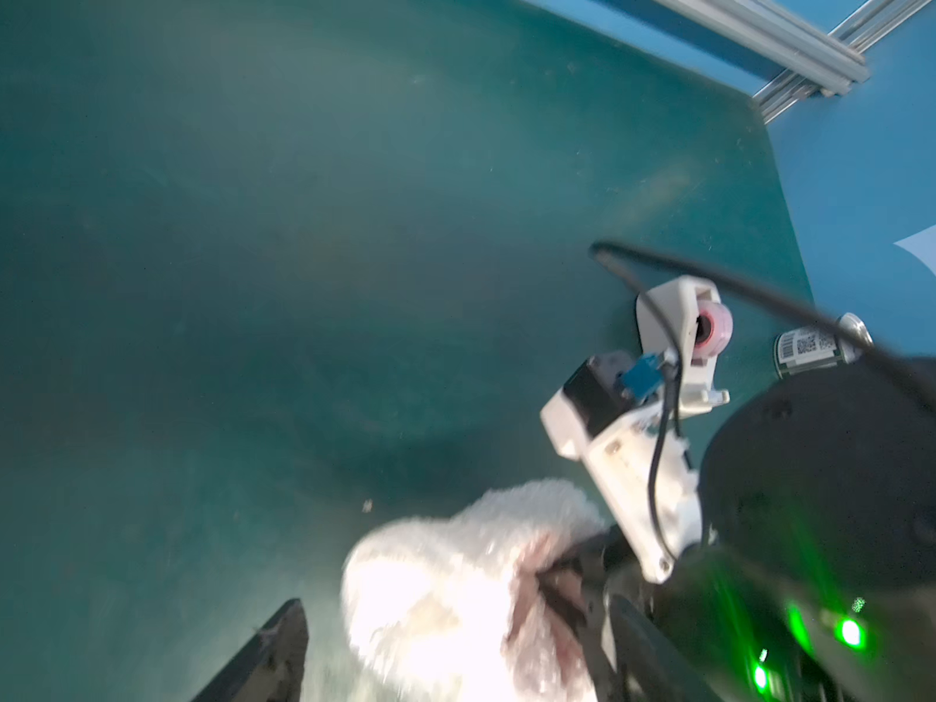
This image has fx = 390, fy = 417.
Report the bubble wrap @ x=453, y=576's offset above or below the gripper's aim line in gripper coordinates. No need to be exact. Down by 8 centimeters.
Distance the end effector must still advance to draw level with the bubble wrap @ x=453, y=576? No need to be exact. 6 centimeters.
